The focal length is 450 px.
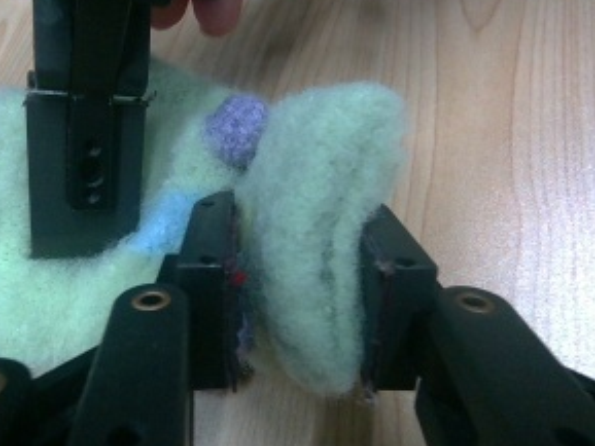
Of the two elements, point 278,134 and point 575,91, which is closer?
point 278,134

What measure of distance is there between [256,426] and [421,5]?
146 mm

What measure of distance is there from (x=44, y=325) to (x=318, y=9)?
14.6 cm

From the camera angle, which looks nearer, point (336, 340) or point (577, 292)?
point (336, 340)

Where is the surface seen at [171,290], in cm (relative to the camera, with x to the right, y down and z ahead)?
(-2.0, 1.1, 6.8)

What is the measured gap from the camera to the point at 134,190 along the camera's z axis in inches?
3.41

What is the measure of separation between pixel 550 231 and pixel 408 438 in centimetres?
6.1

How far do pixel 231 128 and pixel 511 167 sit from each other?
0.08 m

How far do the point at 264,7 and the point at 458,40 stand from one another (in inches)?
2.97

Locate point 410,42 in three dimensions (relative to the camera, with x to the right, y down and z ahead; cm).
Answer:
(3.7, -6.1, 15.4)

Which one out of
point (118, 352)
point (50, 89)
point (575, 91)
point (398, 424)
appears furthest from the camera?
point (575, 91)

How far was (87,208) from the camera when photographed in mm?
83

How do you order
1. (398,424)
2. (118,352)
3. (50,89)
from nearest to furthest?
(118,352) → (50,89) → (398,424)

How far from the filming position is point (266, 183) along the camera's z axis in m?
0.09

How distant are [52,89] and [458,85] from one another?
0.378ft

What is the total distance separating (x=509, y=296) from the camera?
0.363ft

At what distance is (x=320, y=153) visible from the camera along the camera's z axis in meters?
0.08

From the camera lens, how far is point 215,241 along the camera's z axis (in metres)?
0.08

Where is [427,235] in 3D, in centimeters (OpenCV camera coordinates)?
(3.3, 0.3, 12.1)

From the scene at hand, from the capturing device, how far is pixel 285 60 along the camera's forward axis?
161mm

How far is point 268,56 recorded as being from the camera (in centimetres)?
16.3

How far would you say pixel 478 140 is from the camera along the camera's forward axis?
0.432 feet
